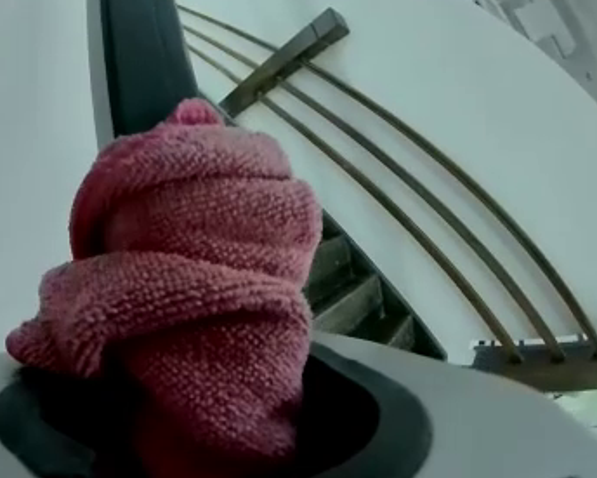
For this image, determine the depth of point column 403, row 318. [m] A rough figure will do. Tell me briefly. The estimated depth of point column 403, row 318 from the camera is 1.46 meters.
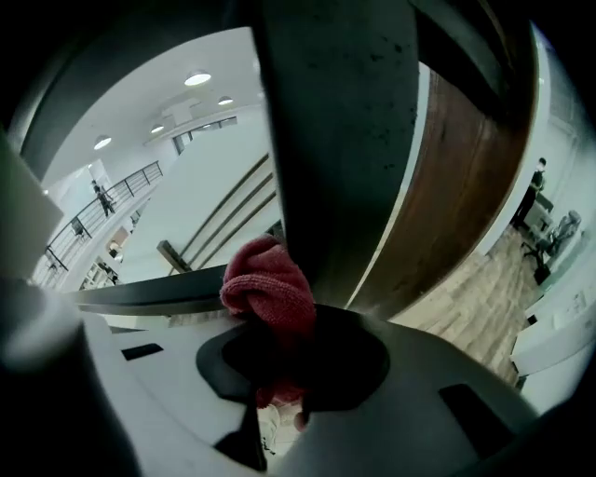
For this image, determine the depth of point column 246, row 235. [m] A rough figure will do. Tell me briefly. The estimated depth of point column 246, row 235 from the camera is 1.89 meters.
